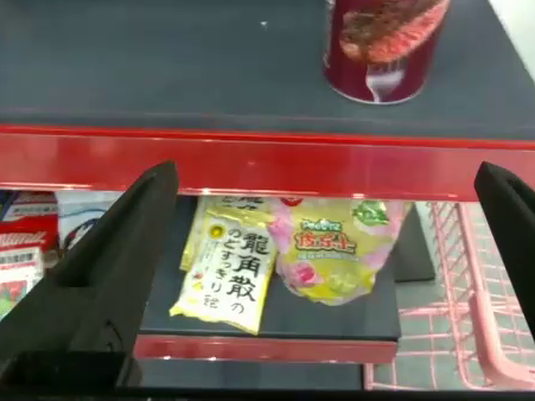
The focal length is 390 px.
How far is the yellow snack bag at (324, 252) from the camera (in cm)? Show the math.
True size: about 14.5 cm
Opposite edges: (279, 252), (389, 252)
Apparent size = 389 - 279 = 110 px
Distance = focal length * true size / apparent size = 390 * 14.5 / 110 = 51.4 cm
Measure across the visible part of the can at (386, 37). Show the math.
True size: about 5.8 cm
Opposite edges: (326, 35), (435, 40)
Apparent size = sqrt((435 - 326)^2 + (40 - 35)^2) = 109 px
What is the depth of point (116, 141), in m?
0.224
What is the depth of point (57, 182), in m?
0.236
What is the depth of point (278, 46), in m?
0.271
